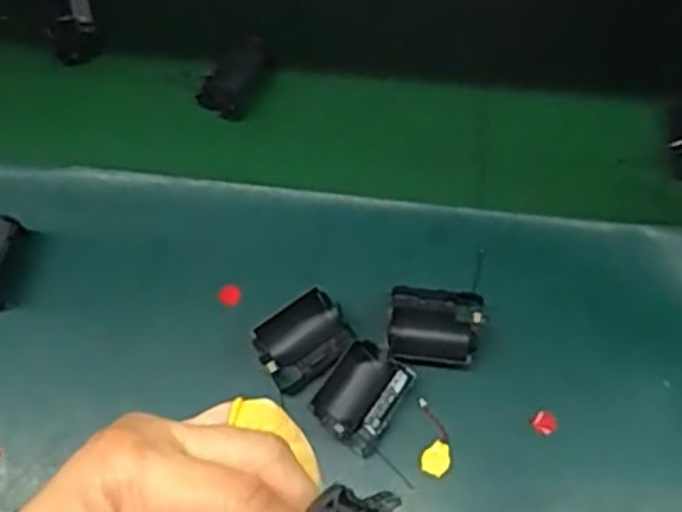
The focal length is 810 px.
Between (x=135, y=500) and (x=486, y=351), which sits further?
(x=486, y=351)

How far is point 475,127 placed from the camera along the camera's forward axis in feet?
2.353

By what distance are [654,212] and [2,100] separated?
60.4 centimetres

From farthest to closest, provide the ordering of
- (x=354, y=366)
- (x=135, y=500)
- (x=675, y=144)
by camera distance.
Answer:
(x=675, y=144) > (x=354, y=366) > (x=135, y=500)

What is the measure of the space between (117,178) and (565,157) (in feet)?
1.292

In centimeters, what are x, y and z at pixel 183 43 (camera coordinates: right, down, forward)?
(-15.3, -20.7, 78.8)

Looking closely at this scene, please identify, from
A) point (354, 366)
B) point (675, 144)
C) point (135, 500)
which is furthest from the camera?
point (675, 144)

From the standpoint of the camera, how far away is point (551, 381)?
0.608 meters

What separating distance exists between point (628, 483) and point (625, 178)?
0.882 feet

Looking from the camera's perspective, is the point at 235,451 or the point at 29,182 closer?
the point at 235,451

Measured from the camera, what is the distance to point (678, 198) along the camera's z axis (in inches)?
26.98

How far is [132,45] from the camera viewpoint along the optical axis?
0.788 m

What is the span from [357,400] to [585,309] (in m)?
0.192

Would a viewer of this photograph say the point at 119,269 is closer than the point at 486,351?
No

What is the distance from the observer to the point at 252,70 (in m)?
0.707

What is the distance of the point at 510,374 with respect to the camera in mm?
612

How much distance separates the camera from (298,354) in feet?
2.039

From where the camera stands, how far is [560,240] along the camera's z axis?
2.105 ft

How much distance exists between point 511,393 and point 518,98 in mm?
270

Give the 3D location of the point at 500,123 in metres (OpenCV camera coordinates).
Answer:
(0.143, -0.120, 0.716)

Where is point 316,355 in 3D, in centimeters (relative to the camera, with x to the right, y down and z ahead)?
(-1.9, 7.7, 62.7)

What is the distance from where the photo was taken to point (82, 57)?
2.540 ft

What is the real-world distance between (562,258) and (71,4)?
50.2 centimetres
